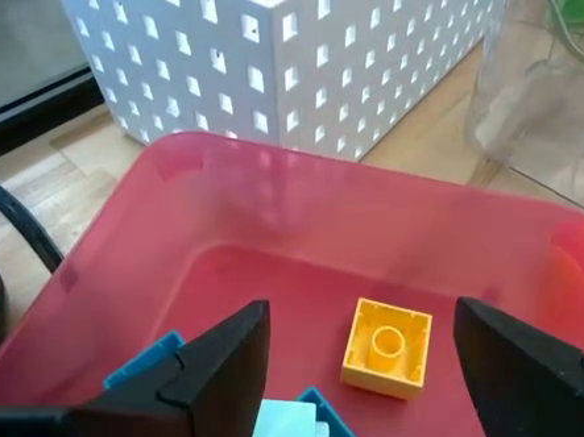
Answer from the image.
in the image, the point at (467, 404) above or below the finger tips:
Below
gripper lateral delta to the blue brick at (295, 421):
Left 1.9 cm
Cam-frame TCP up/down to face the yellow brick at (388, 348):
Down
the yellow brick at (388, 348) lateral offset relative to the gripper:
Right 1.5 cm
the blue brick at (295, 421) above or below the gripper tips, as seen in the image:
Below
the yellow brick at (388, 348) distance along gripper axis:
5.5 cm
